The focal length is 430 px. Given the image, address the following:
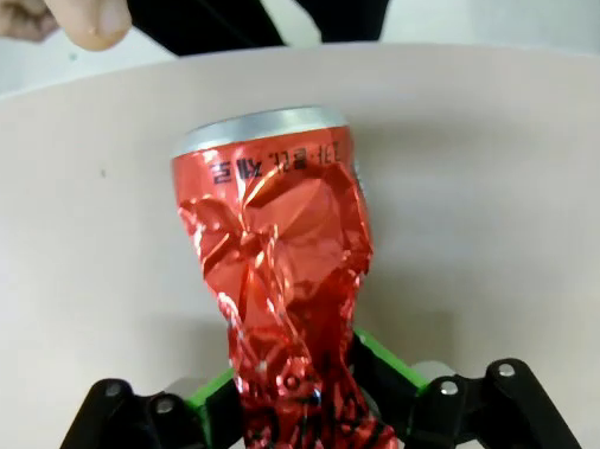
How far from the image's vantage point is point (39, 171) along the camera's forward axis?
7.08 inches

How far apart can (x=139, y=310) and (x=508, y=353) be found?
0.506 feet

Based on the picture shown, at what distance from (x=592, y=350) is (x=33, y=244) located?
259mm

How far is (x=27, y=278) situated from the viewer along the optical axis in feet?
0.598

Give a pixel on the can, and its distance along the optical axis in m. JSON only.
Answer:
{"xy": [279, 276], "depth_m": 0.106}

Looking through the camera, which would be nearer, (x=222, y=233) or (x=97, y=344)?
(x=222, y=233)

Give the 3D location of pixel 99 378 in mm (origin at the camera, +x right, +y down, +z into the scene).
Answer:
(-93, 71, 178)

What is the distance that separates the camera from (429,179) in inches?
6.24

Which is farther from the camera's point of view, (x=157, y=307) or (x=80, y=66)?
(x=80, y=66)

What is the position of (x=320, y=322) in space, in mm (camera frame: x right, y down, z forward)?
(5, 25, 109)

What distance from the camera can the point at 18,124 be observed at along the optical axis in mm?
181

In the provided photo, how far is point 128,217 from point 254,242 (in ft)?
0.297

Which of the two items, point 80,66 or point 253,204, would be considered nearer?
point 253,204

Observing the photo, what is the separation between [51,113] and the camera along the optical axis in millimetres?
178

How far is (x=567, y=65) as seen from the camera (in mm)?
149

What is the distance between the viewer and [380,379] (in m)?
0.117

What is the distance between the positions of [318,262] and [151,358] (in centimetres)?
10.7

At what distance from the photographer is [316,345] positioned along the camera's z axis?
10.9 centimetres
